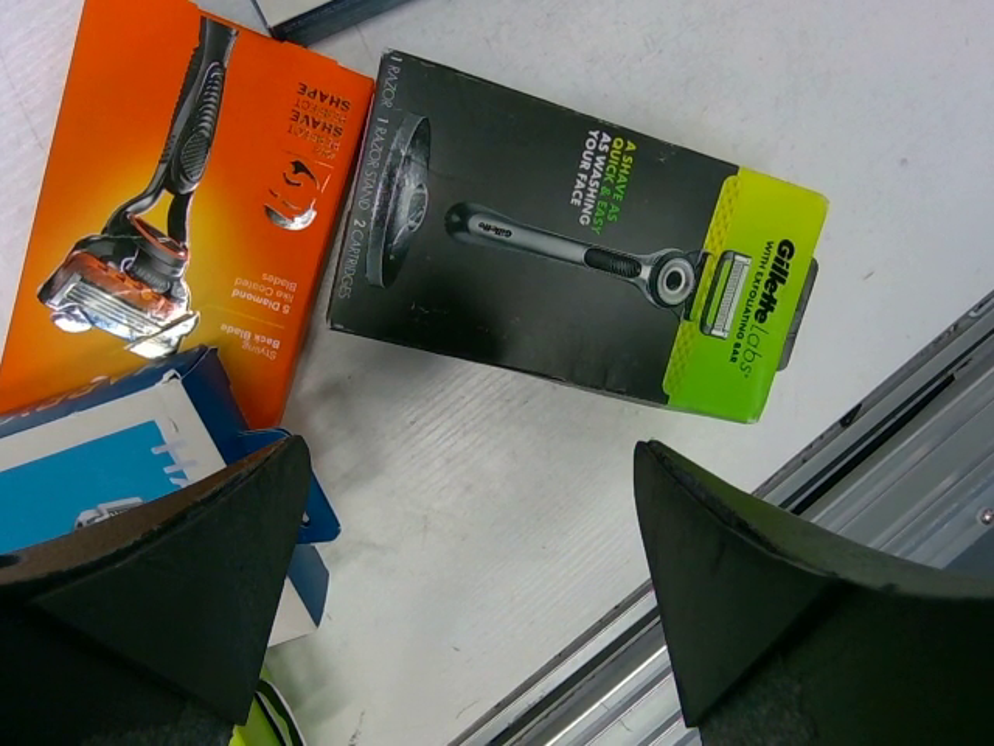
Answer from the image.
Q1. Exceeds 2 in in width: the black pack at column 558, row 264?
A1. Yes.

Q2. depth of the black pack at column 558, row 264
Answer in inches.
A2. 8.9 in.

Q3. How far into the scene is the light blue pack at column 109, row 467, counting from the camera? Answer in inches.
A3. 7.9 in.

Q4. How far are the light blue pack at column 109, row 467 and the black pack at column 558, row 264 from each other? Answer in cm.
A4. 16.9 cm.

